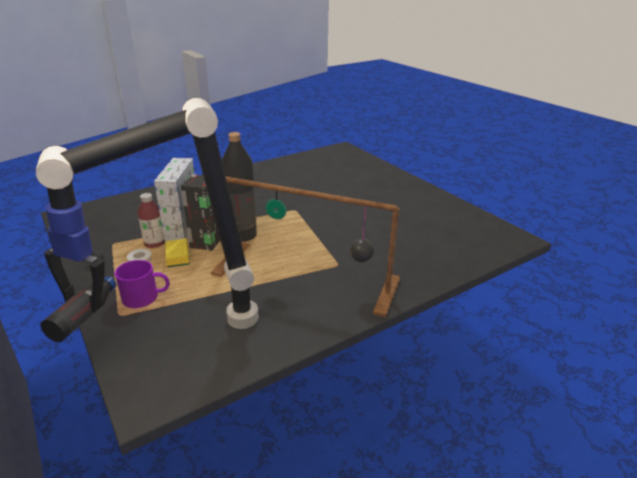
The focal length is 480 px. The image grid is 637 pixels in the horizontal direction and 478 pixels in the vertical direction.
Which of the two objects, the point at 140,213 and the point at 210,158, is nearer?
the point at 210,158

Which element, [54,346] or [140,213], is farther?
[54,346]

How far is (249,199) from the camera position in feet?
4.418

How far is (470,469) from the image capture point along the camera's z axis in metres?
1.538

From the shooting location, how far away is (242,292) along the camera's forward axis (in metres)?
1.052

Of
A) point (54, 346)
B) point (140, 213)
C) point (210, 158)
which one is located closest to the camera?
point (210, 158)

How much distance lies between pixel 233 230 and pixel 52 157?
344mm

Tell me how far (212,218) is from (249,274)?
362 millimetres

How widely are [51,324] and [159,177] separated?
53.5cm

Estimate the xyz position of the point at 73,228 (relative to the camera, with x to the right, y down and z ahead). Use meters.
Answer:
(-0.432, -0.019, 0.840)

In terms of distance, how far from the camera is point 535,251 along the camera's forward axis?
1384 mm

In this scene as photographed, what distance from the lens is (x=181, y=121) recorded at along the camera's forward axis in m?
0.824

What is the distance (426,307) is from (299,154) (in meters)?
1.008

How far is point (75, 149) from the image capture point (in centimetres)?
79.6

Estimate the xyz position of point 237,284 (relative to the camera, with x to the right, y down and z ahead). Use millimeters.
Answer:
(-174, 97, 1025)

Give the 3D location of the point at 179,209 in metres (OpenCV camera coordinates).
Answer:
(-0.383, -0.082, 1.319)

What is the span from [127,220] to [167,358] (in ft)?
2.129

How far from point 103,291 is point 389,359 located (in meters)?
1.251

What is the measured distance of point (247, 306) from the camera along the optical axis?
3.543 feet

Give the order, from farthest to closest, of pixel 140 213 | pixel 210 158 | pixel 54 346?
pixel 54 346, pixel 140 213, pixel 210 158

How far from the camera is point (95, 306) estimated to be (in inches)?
36.72

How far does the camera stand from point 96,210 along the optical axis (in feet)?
5.112
